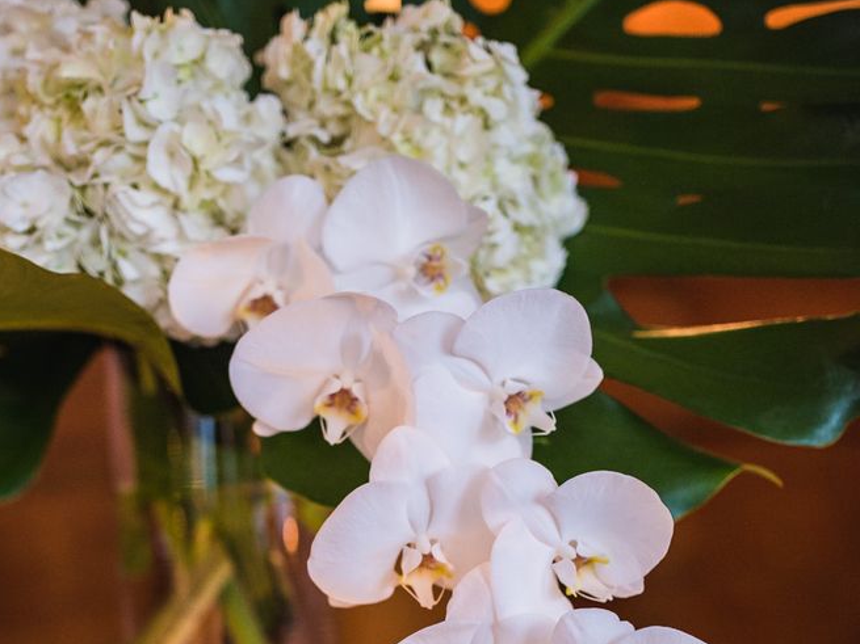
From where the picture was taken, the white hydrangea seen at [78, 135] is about 33.1 in away.
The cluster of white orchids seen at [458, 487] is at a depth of 27.9 in.
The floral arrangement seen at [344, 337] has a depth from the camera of 29.2 in.
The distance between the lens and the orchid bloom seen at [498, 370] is 28.4 in.
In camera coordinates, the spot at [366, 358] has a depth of 29.2 in.
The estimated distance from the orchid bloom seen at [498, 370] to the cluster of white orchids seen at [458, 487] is 2.1 in.
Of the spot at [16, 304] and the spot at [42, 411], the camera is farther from the spot at [42, 411].
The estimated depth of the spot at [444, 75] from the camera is 34.2 in.
